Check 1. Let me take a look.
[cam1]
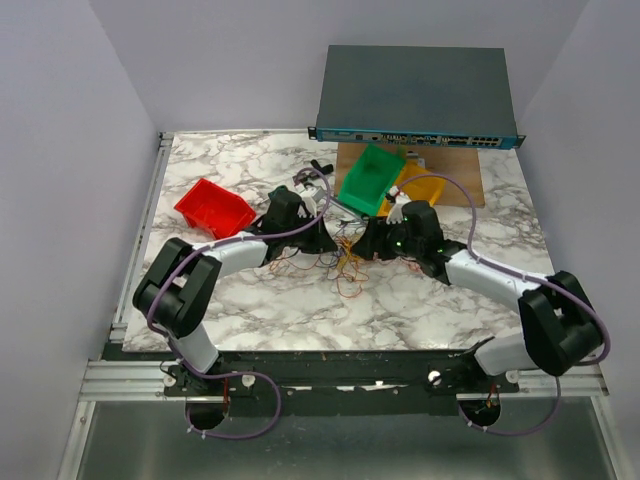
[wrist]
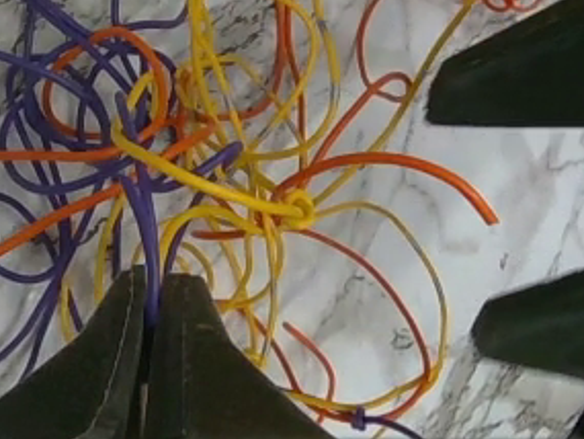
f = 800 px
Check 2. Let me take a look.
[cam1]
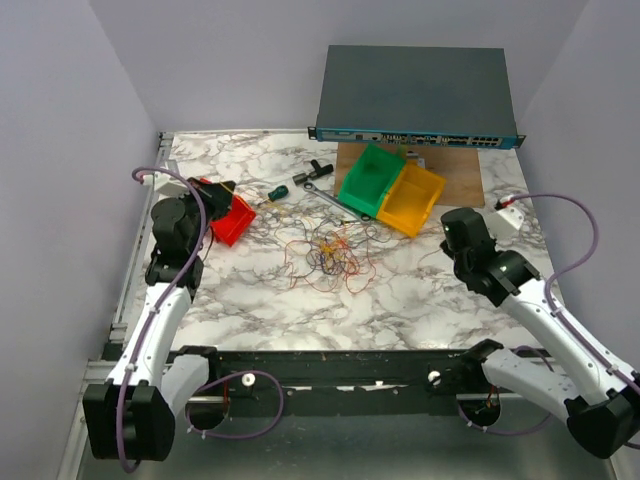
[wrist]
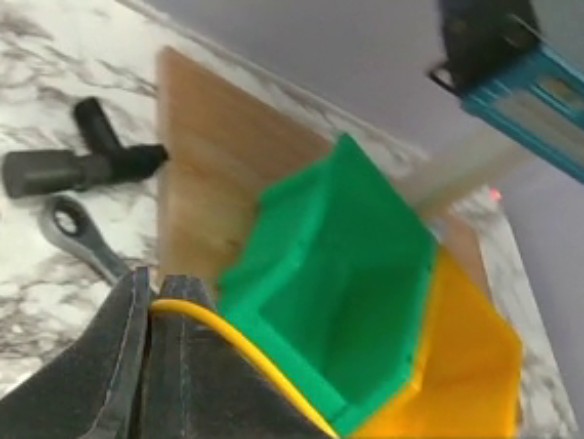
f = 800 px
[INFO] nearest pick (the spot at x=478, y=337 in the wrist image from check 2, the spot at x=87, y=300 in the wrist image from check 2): spot at x=87, y=300 in the wrist image from check 2
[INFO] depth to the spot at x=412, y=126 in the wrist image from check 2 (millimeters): 895
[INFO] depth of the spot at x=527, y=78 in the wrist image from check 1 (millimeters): 184
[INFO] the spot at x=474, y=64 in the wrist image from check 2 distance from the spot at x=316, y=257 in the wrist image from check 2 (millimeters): 326
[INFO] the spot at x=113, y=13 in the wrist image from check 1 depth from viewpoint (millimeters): 204
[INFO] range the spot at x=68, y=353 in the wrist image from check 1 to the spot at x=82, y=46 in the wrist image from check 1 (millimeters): 114
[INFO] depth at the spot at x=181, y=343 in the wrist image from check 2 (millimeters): 105
